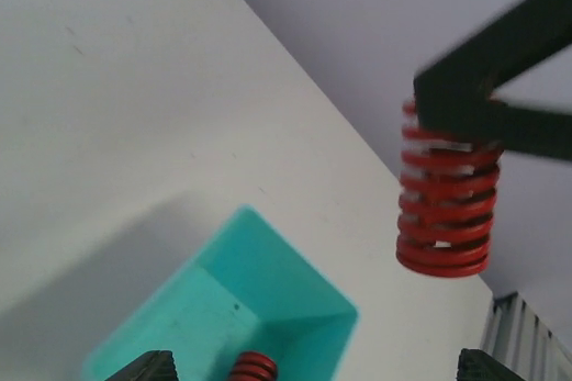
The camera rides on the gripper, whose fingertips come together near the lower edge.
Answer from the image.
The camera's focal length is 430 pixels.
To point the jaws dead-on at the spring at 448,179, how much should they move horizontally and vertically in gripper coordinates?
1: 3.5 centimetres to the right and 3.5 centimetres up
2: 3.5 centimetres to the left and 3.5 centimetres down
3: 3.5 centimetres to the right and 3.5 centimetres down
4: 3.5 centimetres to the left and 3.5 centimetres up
1
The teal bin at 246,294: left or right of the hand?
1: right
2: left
2
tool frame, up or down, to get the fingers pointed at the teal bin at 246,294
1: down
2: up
1
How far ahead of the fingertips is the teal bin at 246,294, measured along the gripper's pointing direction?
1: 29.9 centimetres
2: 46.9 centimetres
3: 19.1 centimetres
3
